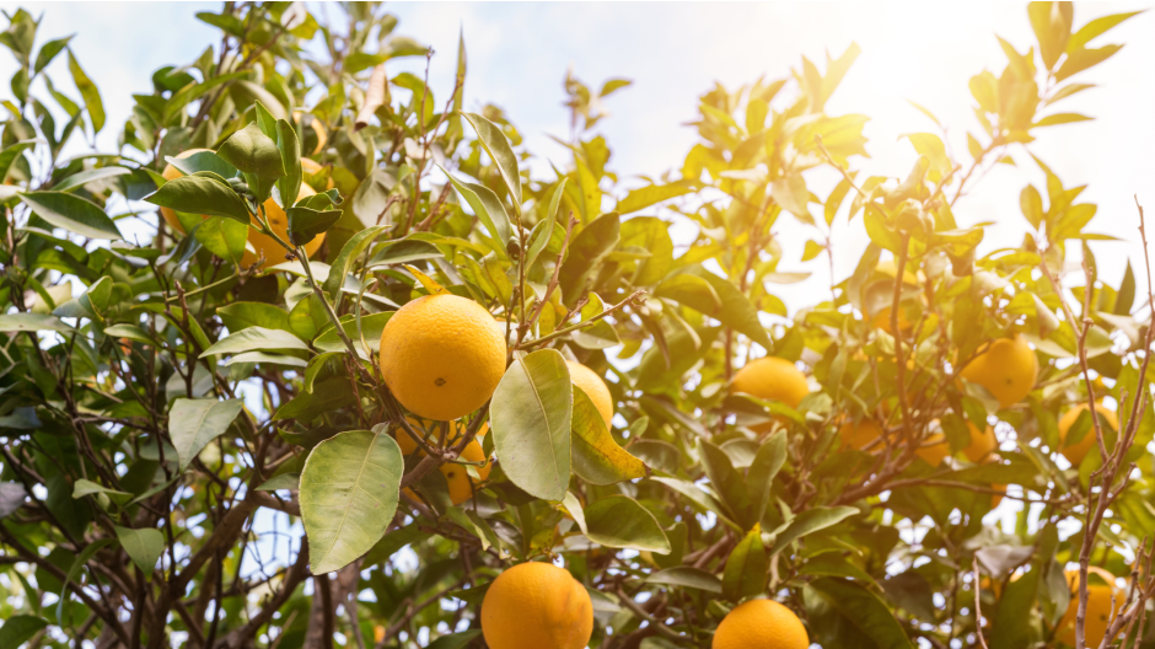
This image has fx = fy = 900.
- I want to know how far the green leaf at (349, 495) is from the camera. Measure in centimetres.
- The camera is 50.8 centimetres from the green leaf at (349, 495).
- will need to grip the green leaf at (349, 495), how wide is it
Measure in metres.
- Something like 0.056 metres.
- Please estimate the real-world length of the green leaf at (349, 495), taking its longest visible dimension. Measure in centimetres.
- I'd say 8.9 centimetres.
